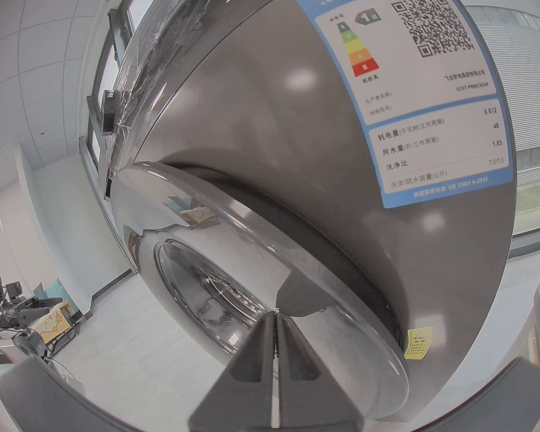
- Camera-to-point (253, 58) range? No need to be exact. Say it as you would aloud.
- seven centimetres
- How far into the scene is point (287, 123), counting from the camera? No need to be exact. Say it as you would aloud.
- eight centimetres
- Camera-to-point (345, 133) range? No need to be exact. Say it as you would aloud.
- seven centimetres
- Seen from the camera, which is farther off, point (174, 156) or point (299, 135)?
- point (174, 156)
- What distance is point (241, 135) from the camera at? No need to be exact. Say it as you would aloud.
- nine centimetres
- If I'm looking through this camera, how far away is point (264, 115)? No need to be exact. Say it as you would aloud.
- eight centimetres
